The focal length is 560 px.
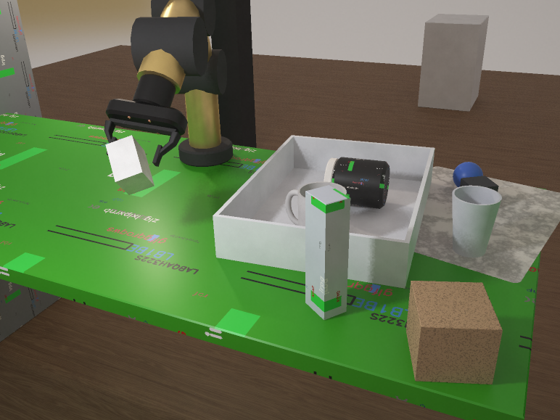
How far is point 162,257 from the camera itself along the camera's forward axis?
2.978ft

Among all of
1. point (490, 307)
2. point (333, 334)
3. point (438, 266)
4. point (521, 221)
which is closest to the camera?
point (490, 307)

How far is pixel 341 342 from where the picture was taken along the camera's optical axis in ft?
2.338

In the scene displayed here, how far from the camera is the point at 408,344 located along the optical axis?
0.702m

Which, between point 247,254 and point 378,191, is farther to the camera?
point 378,191

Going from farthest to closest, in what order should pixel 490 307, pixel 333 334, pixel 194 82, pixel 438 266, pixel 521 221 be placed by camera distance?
pixel 194 82 → pixel 521 221 → pixel 438 266 → pixel 333 334 → pixel 490 307

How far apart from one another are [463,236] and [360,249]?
0.180 meters

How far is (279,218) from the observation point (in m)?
1.016

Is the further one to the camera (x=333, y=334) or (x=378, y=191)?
(x=378, y=191)

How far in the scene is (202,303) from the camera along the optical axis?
0.793m

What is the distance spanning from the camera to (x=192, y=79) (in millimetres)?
1184

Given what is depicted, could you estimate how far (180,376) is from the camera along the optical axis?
1655 mm

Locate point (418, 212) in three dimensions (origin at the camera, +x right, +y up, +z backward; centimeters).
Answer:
(22.2, -0.5, -89.9)

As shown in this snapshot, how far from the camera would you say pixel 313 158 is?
47.58 inches

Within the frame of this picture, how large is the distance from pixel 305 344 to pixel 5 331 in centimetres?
145.8

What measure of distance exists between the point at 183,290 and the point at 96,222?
0.974 ft

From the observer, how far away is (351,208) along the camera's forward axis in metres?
1.047

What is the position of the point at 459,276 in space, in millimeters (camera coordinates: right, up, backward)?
(268, -100, -840)

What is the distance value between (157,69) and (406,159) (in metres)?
0.531

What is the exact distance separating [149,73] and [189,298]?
363 mm

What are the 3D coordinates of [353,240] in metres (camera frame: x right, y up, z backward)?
(0.106, -0.044, -0.809)

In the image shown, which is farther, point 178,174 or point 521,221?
point 178,174

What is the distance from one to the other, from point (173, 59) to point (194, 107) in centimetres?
32.8
